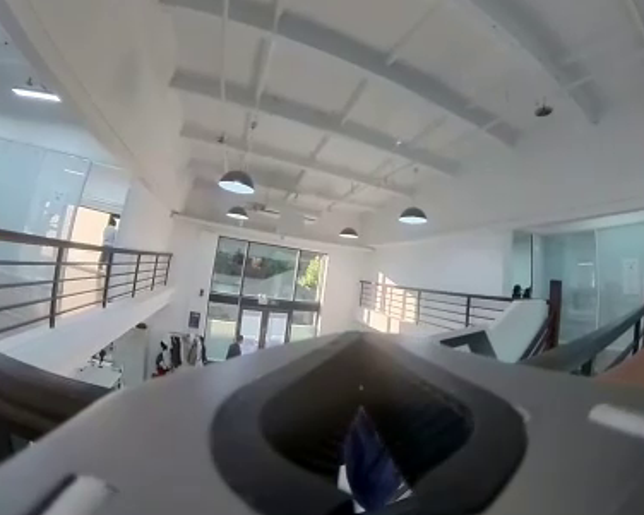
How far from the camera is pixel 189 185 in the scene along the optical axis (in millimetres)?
6543

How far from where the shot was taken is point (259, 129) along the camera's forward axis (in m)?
4.286

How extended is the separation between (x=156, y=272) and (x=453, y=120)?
6.996m

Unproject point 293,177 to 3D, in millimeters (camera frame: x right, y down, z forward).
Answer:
(-725, -1955, 6150)

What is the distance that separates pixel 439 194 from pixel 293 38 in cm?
405.8

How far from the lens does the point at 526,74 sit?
6.567ft

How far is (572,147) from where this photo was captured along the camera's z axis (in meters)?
2.422

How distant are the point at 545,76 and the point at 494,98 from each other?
84.1 centimetres

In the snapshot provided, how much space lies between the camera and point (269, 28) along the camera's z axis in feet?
6.777

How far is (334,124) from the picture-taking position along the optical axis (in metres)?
3.780

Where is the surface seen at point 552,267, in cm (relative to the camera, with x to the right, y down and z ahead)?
(461.2, 38.5, 407.8)

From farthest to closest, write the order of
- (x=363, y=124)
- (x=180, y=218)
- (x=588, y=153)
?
(x=180, y=218), (x=363, y=124), (x=588, y=153)

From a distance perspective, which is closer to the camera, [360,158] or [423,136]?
[423,136]

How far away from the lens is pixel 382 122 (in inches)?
145.67

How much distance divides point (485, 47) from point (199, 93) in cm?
381.2

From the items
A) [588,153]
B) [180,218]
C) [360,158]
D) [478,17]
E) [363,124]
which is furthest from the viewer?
[180,218]

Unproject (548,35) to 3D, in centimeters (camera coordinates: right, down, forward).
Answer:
(214.2, -208.8, 133.0)

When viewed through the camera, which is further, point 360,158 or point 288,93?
point 360,158

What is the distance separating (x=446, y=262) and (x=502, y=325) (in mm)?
2735

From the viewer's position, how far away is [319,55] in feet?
7.760

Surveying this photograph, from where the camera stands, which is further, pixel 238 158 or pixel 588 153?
pixel 238 158

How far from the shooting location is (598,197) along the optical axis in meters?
2.211

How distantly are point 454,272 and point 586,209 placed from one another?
274.8 centimetres
